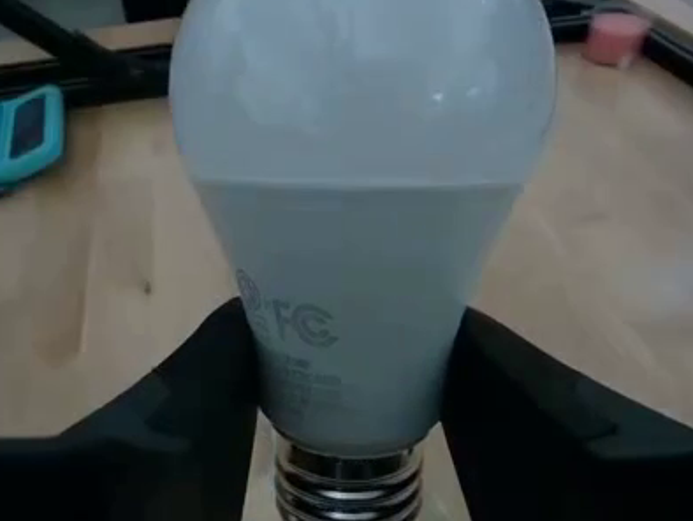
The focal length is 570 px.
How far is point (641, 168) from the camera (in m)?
0.41
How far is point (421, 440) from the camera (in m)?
0.09
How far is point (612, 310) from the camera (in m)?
0.32
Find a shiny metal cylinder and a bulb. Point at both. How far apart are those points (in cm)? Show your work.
Shiny metal cylinder: at (345, 497), depth ≈ 9.1 cm
Bulb: at (364, 51), depth ≈ 6.4 cm
Offset in the image plane ≈ 6.3 cm
Depth offset = 9.1 - 6.4 = 2.7 cm
Distance = √(offset in the image plane² + depth offset²) = √(6.3² + 2.7²) = 6.9 cm
